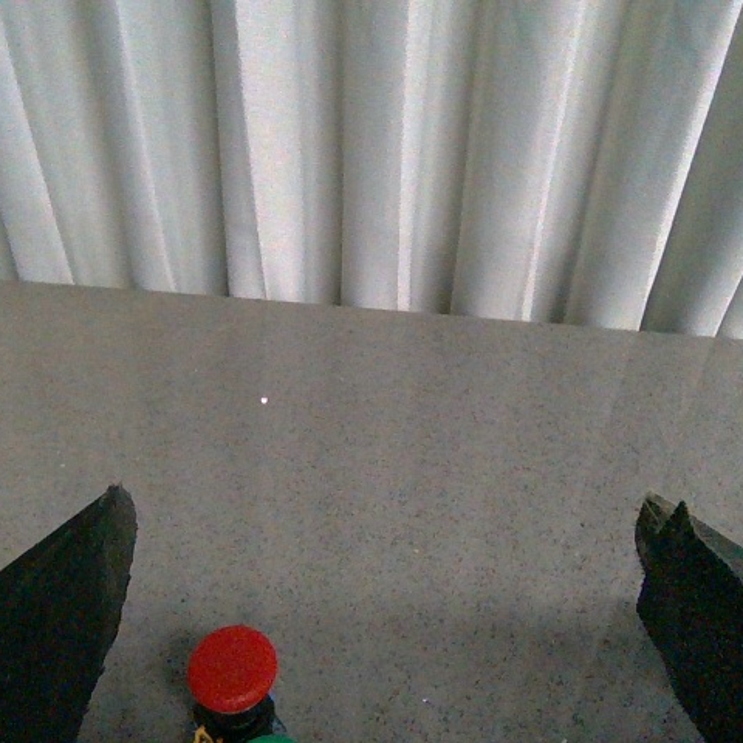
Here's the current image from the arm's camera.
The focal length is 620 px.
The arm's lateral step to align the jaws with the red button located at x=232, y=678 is 44mm left.
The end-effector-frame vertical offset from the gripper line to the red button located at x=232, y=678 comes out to 149mm down.
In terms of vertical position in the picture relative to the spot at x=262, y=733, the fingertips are further up.
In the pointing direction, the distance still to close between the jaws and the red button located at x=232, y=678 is 71mm.
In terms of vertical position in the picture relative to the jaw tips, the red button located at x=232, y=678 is further down.
